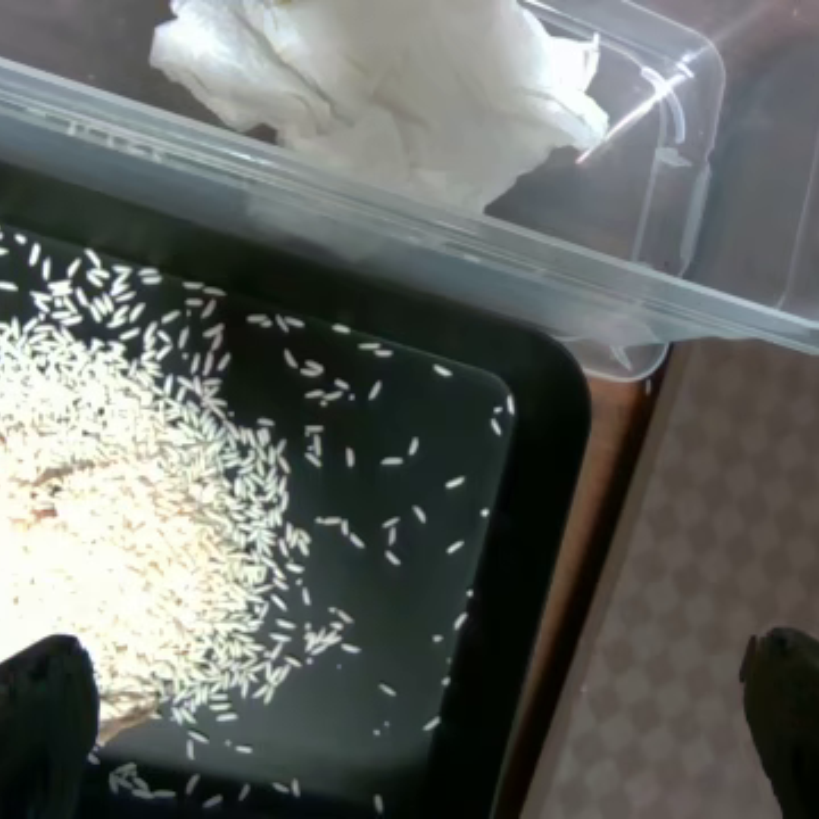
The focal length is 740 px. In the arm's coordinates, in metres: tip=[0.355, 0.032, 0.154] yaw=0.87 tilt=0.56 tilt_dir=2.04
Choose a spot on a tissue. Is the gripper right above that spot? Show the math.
Tissue: at (422, 92)
Where the gripper would land: (298, 534)
Gap right in the image ≈ 0.034 m
Gap up in the image ≈ 0.143 m
Image right, in the arm's axes = (cos(yaw), sin(yaw)) = (cos(0.87), sin(0.87)) = (0.645, 0.764)
Image up, in the arm's axes = (-sin(yaw), cos(yaw)) = (-0.764, 0.645)
Move = gap right × image right + gap up × image up = 0.034 × (0.645, 0.764) + 0.143 × (-0.764, 0.645) = (-0.087, 0.118) m
Goal = tip + move = (0.355, 0.032) + (-0.087, 0.118) = (0.268, 0.150) m
Length of the move = √((-0.087)² + 0.118²) = 0.147 m
Lined up (within 0.02 m)? 0.147 ≥ 0.02, so no
